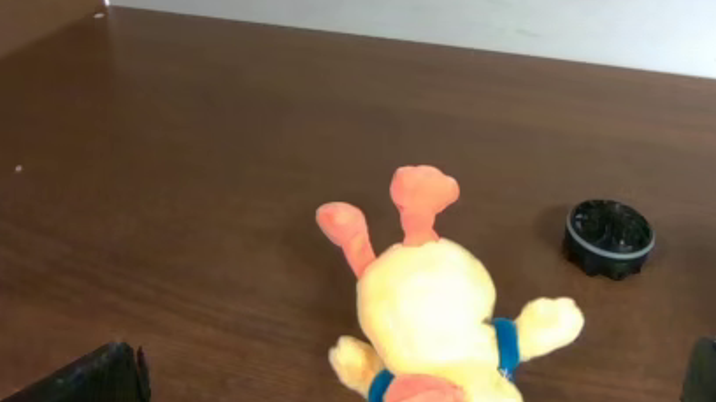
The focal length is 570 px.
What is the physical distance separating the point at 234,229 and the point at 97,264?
0.082m

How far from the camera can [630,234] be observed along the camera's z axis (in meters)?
0.338

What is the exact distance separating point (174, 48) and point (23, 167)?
0.226 metres

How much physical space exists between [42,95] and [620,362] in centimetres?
52.2

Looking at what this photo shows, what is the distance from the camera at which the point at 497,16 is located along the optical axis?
580 mm

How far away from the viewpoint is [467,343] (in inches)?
9.63

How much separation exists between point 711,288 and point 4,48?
68.1cm

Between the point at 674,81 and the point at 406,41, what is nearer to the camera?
the point at 674,81

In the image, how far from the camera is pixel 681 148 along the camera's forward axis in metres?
0.442

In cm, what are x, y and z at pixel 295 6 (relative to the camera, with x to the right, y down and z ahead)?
(-7.0, -22.3, 65.0)

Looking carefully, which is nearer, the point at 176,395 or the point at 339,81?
the point at 176,395

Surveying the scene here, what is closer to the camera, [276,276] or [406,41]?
[276,276]

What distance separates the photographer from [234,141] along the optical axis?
1.547 feet

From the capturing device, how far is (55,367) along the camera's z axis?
30.7cm

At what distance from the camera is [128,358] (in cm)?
9.7

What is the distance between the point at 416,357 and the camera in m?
0.245

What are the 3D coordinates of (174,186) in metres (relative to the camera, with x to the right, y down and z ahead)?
(-0.129, -0.011, 0.424)
